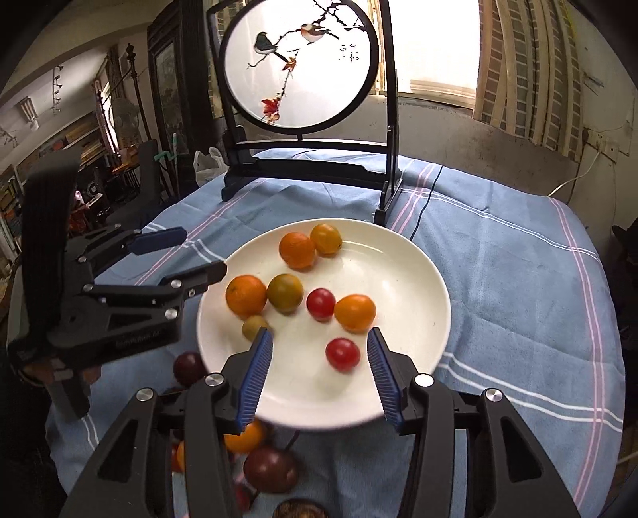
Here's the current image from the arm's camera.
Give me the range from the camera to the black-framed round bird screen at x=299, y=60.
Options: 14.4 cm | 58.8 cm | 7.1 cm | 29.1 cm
29.1 cm
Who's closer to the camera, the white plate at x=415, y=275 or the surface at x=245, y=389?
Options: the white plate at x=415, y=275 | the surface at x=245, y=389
the surface at x=245, y=389
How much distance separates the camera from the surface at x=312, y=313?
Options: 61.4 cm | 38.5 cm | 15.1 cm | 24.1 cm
24.1 cm
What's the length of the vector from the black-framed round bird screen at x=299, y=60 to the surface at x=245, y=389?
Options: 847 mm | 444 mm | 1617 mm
444 mm
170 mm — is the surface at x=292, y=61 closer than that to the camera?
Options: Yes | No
No
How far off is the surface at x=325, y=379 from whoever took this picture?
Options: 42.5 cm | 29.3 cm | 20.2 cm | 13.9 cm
20.2 cm
